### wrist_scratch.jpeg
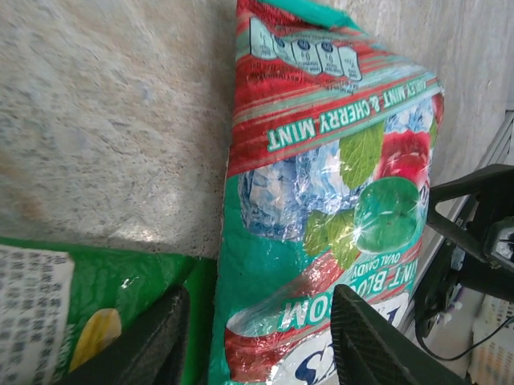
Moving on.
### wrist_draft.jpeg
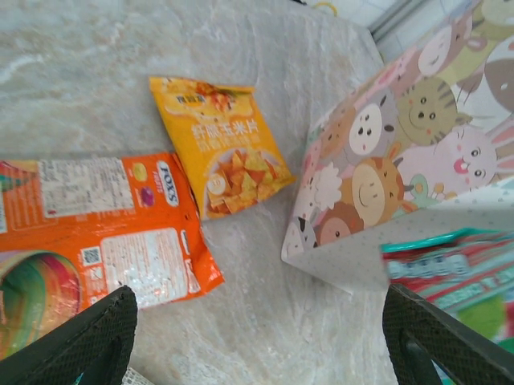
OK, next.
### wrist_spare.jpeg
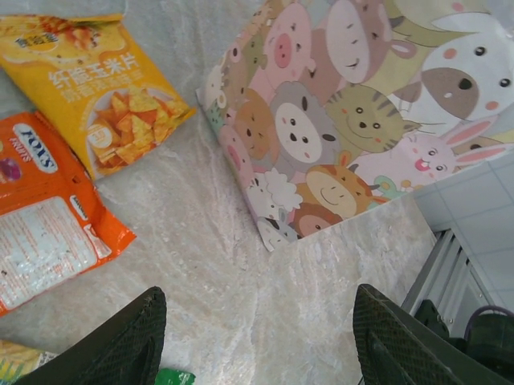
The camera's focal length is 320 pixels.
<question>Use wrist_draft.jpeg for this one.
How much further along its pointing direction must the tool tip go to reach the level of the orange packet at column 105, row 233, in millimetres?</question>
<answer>Approx. 119 mm</answer>
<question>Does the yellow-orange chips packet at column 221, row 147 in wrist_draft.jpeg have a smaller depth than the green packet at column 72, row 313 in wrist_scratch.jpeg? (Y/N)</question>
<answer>N</answer>
